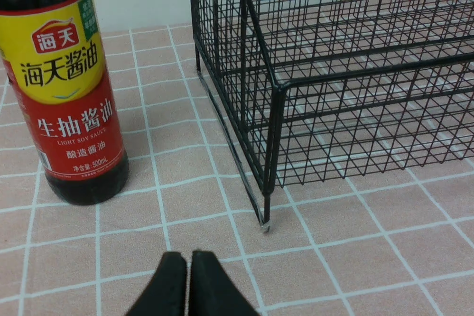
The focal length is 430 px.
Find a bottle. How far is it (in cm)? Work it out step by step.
Location: (69, 118)
Opposite edges: (20, 108), (109, 76)
Size in pixels = √((109 − 20)² + (108 − 76)²) = 95 px
Real size ≈ 6.6 cm
Depth = focal length × real size / size in pixels = 430 × 6.6 / 95 = 29.9 cm
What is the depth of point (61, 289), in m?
0.310
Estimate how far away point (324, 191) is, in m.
0.365
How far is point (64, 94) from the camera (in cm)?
28.7
